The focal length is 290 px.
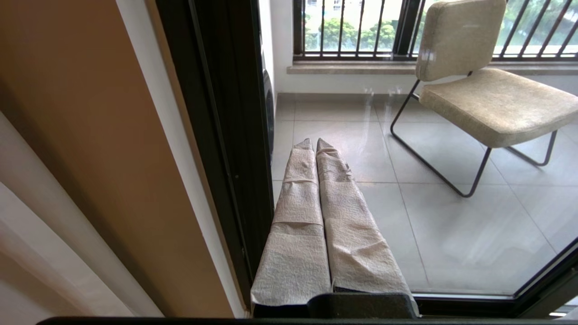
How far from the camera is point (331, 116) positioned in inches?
74.20

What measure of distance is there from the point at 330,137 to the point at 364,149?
206 millimetres

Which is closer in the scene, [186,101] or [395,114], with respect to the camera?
[186,101]

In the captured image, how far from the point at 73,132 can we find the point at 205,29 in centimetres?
23.3

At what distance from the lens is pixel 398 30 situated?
1.811 meters

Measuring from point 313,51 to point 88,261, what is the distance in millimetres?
1759

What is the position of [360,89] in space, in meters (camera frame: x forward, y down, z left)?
(1.960, -0.537, -0.453)

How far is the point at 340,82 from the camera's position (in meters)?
1.932

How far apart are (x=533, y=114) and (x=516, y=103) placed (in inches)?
3.94

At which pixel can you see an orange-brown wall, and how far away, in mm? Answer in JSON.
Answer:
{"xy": [90, 136], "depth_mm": 398}

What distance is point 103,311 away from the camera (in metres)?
0.538

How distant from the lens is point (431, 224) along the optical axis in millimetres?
1340

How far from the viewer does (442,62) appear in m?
1.464

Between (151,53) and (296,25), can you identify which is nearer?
(151,53)

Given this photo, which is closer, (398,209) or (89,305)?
(89,305)

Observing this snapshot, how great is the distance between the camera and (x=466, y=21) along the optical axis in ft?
4.581

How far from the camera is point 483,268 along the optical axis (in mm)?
1185

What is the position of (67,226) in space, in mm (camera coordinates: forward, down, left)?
(437, 84, 337)
